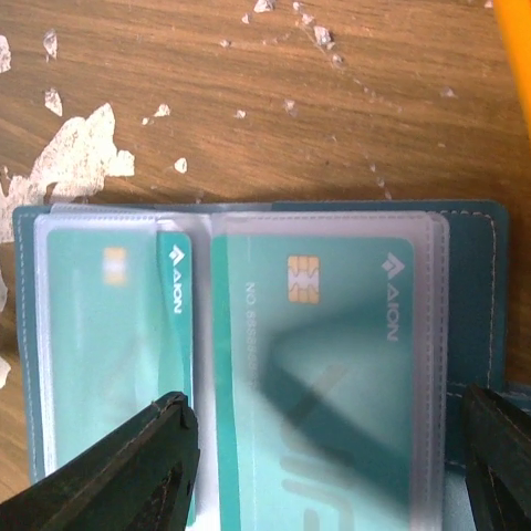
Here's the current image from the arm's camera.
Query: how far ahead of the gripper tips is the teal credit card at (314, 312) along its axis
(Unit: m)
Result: 0.014 m from the fingertips.
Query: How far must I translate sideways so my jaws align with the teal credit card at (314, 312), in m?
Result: Around 0.003 m to the left.
